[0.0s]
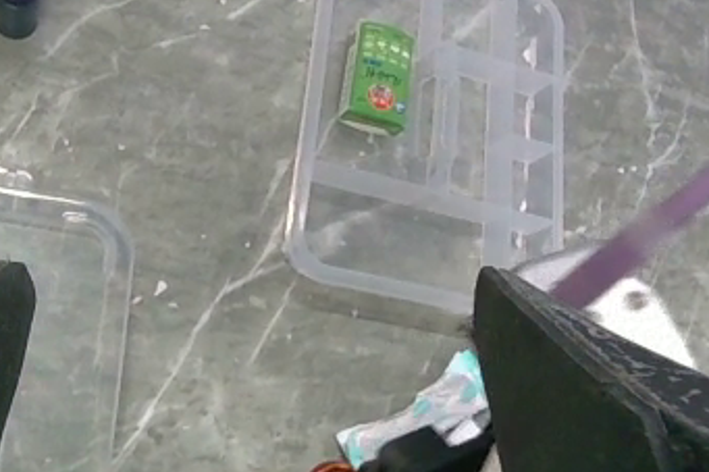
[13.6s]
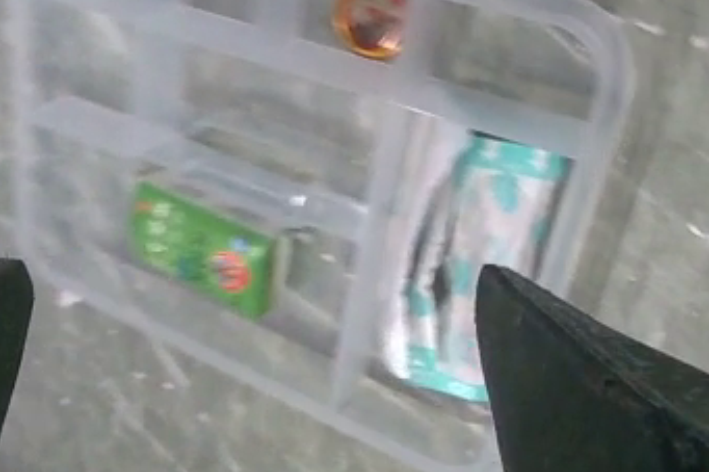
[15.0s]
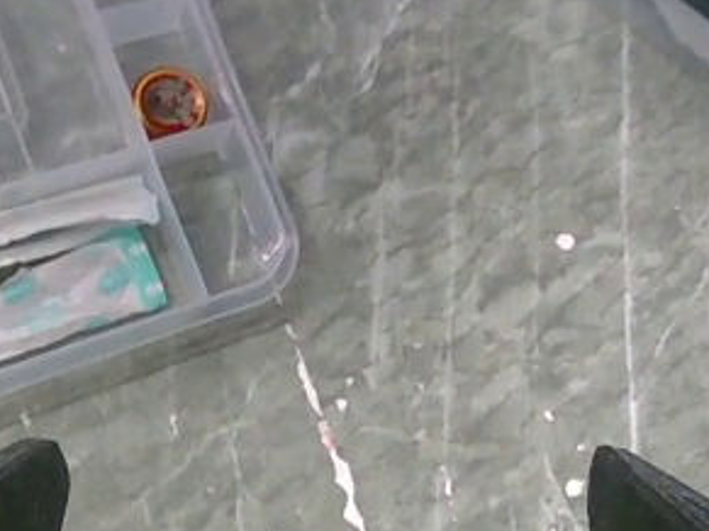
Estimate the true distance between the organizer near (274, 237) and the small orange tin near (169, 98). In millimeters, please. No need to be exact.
60 millimeters
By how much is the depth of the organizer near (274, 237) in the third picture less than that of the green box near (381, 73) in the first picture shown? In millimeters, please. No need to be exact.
102 millimeters
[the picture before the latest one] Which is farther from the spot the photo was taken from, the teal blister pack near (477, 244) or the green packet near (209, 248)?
The green packet
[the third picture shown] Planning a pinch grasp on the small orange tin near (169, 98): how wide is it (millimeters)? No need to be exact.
25 millimeters
